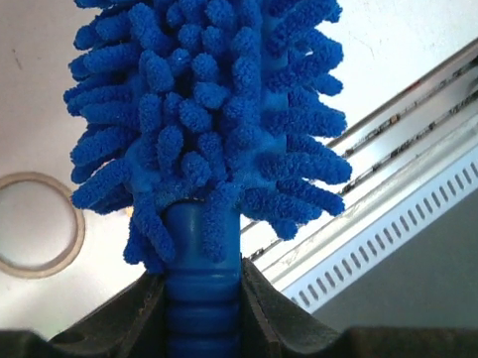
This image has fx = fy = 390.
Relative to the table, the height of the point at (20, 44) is 0 cm.
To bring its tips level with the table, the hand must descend 22 cm.
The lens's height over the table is 36 cm.
